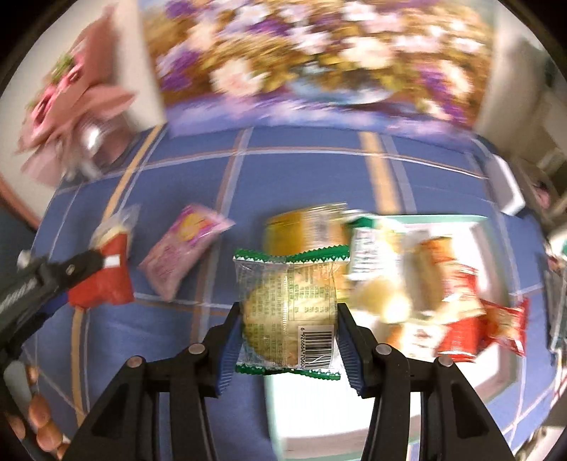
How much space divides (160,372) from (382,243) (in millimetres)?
198

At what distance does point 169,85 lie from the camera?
0.256 m

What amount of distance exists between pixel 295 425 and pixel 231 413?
0.209ft

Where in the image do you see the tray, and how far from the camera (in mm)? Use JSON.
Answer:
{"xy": [354, 418], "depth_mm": 156}

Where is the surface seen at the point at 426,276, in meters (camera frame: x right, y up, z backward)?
(0.143, -0.027, -0.189)

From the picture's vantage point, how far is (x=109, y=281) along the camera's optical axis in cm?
12.9

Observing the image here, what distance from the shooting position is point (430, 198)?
257mm

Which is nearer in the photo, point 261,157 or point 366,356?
point 366,356

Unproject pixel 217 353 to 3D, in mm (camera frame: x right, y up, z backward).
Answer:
(-27, -41, -76)

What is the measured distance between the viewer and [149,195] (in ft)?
0.946

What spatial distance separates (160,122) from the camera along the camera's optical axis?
1.267 ft

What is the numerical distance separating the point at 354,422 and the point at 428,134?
0.448 metres

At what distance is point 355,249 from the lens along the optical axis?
0.190m

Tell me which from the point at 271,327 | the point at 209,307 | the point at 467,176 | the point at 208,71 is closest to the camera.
the point at 271,327

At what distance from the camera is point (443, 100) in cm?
23.3

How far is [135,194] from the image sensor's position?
294 millimetres

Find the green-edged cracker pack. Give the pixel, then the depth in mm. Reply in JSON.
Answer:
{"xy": [286, 312], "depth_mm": 106}

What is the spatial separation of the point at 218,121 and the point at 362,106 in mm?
248

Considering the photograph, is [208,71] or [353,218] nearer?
[353,218]
